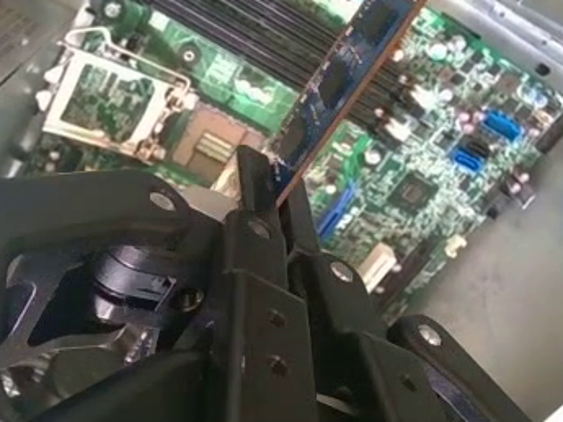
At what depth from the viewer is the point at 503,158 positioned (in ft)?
1.20

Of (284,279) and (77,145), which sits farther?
(77,145)

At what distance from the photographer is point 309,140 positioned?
5.71 inches

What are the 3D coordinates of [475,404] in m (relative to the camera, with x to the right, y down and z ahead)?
(0.030, 0.031, 0.104)

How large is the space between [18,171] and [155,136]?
0.08 meters

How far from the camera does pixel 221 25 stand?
0.32 meters

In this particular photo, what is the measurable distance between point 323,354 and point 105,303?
0.04 m

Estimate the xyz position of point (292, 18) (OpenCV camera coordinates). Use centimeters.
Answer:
(0.5, -9.4, 31.4)

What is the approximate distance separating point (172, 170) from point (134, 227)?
26.2cm

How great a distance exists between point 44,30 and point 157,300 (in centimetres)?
21.6

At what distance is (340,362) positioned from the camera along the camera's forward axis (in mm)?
100

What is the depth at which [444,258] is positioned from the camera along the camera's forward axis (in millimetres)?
396

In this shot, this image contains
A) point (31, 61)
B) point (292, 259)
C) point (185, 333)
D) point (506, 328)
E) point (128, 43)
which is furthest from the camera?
point (506, 328)

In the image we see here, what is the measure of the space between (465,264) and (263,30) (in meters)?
0.18

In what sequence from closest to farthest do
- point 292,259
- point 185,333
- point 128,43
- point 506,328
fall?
point 185,333 → point 292,259 → point 128,43 → point 506,328

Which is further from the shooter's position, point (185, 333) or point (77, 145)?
point (77, 145)

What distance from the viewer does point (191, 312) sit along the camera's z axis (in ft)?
0.37

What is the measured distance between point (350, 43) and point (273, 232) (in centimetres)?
4.8

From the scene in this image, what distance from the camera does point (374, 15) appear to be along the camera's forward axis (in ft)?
0.45

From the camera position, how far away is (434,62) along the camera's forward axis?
336 millimetres

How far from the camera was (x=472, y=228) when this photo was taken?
387 millimetres

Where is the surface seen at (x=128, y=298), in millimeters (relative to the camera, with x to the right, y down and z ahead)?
(-26, 15, 106)

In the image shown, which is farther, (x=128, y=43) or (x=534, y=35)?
(x=534, y=35)
